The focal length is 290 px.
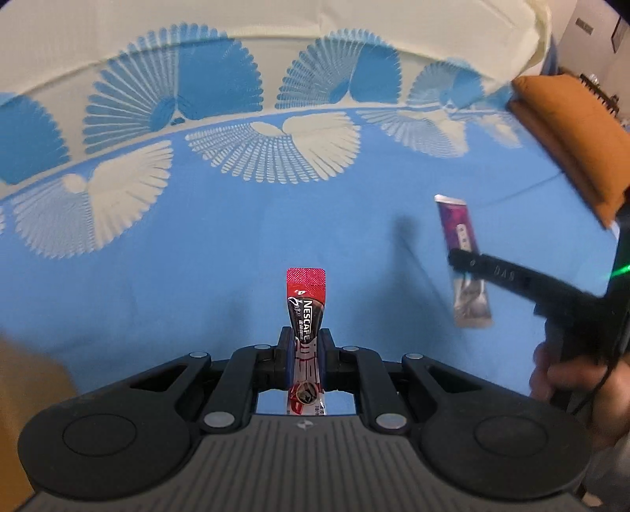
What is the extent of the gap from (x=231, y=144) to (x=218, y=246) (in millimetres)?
171

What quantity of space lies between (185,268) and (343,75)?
16.28 inches

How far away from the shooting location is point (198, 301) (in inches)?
10.82

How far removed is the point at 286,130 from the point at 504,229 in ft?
1.297

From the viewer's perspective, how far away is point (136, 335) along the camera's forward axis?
246 millimetres

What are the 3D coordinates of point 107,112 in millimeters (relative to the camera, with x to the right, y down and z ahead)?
(-269, -202, 287)

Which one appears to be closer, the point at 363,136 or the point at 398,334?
the point at 398,334

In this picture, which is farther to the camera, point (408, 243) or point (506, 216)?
point (506, 216)

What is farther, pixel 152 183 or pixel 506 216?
pixel 506 216

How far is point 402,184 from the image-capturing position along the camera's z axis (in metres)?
0.410

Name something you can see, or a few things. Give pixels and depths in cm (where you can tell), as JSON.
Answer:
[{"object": "orange cushion", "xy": [571, 134]}, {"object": "purple sachet", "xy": [459, 225]}, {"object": "blue cloth", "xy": [197, 276], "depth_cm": 28.8}]

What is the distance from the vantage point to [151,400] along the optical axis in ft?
0.199

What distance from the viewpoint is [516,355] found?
30.1 cm

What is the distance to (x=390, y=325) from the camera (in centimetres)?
29.7

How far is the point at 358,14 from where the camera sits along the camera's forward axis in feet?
1.147

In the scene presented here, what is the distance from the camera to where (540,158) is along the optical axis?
0.607 meters

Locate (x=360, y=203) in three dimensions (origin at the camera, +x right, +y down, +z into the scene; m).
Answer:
(0.069, -0.077, 0.375)

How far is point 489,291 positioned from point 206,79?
1.613 feet
